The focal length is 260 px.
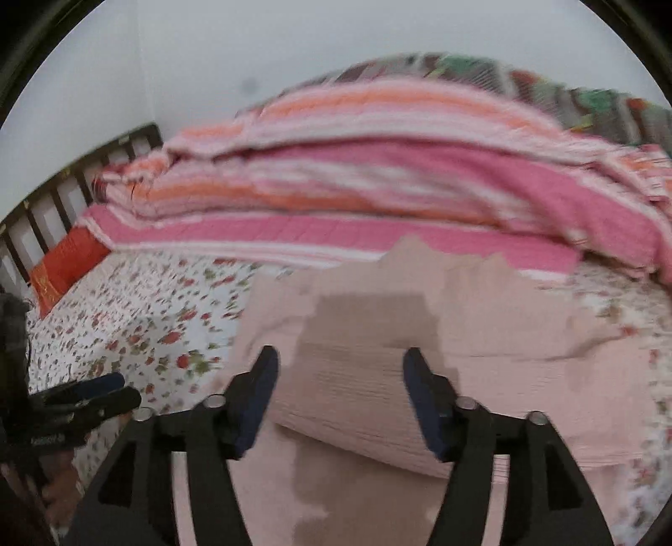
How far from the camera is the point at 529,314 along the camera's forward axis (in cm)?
21.1

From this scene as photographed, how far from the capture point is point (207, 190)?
1.388 feet

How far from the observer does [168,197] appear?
47.1cm

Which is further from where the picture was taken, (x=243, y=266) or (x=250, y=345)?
(x=243, y=266)

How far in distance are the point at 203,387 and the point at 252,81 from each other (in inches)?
31.28

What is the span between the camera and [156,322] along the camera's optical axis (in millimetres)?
268

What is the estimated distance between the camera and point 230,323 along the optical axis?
0.849ft

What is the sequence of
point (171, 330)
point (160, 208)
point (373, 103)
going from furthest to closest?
point (160, 208)
point (373, 103)
point (171, 330)

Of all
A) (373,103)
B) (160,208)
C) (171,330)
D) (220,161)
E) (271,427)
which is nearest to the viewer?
(271,427)

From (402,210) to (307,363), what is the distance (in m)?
0.24

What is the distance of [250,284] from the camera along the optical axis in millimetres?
308

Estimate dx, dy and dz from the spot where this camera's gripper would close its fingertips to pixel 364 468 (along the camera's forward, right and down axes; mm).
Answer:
(7, 14, 80)

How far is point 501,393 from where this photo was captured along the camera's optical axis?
0.15 m

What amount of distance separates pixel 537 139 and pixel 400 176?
198 millimetres

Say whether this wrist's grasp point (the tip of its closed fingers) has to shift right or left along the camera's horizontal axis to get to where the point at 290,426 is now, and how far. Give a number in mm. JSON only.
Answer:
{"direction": "left", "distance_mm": 36}

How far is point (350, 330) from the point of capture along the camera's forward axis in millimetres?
224

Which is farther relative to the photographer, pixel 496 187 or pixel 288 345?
pixel 496 187

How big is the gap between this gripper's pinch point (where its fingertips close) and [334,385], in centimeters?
6.6

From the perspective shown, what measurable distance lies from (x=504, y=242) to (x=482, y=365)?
19.1 centimetres

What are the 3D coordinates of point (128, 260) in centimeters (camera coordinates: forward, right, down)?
(42.9, -47.1, -5.7)

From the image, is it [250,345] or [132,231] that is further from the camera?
[132,231]

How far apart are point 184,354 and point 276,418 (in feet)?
0.43

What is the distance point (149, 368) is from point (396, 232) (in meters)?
0.34

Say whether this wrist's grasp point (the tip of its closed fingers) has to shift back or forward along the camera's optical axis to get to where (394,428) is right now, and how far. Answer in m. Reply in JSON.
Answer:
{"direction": "forward", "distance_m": 0.020}

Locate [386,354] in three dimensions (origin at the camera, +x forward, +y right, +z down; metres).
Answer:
(0.197, 0.036, 0.054)

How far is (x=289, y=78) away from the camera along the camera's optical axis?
52.7cm

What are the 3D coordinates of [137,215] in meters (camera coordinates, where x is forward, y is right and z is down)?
(0.547, -0.577, -0.199)
